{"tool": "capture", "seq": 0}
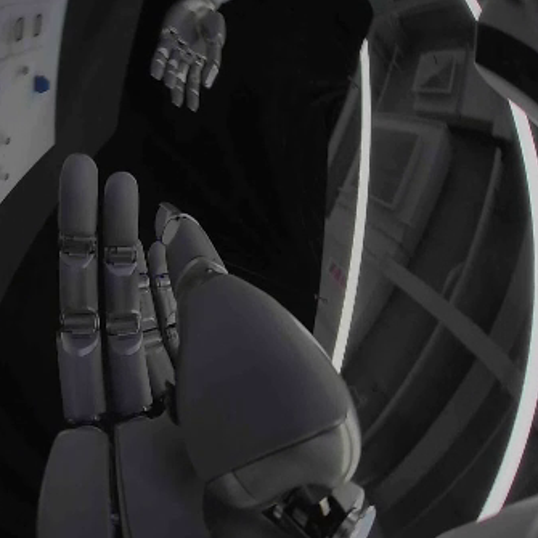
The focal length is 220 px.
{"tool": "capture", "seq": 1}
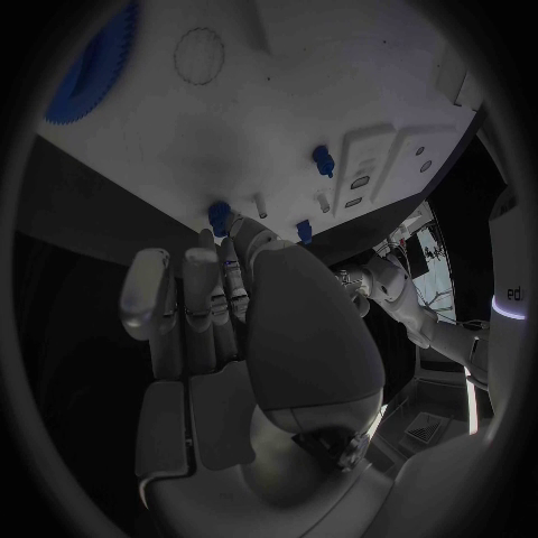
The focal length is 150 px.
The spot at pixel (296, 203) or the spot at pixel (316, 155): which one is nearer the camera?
The spot at pixel (316, 155).
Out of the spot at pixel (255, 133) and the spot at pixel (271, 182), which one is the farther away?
The spot at pixel (271, 182).
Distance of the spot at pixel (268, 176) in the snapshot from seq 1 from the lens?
Approximately 116 millimeters.
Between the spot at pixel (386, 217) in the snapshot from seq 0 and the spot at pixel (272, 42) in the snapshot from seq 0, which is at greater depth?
The spot at pixel (386, 217) in the snapshot from seq 0.
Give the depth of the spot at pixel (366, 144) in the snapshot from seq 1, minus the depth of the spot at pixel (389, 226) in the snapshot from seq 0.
-1954 millimeters.
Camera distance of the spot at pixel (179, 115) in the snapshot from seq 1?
Approximately 56 millimeters.
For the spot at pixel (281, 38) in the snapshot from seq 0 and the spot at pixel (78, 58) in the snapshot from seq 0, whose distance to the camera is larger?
The spot at pixel (281, 38) in the snapshot from seq 0.
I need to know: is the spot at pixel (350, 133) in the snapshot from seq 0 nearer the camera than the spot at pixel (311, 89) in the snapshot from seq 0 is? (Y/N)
N.
